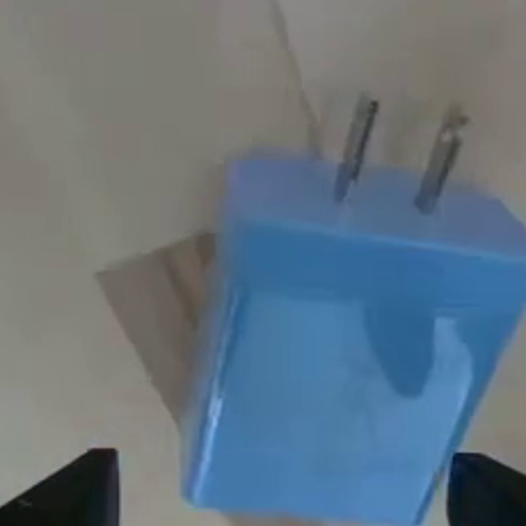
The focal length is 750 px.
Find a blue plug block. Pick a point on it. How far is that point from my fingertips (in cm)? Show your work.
Where the fingertips would meet: pixel (287, 485), depth ≈ 10.9 cm
Blue plug block: pixel (369, 293), depth ≈ 10.5 cm
Forward = object depth - fingertip depth = 10.5 - 10.9 = -0.4 cm
Right of the fingertips ≈ 1.1 cm
Down from the fingertips ≈ -2.8 cm
Distance = sqrt(forward^2 + right^2 + down^2) = sqrt((-0.4)^2 + 1.1^2 + (-2.8)^2) = 3.0 cm
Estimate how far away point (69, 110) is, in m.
0.12
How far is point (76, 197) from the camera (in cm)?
12.3
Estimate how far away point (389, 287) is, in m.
0.10
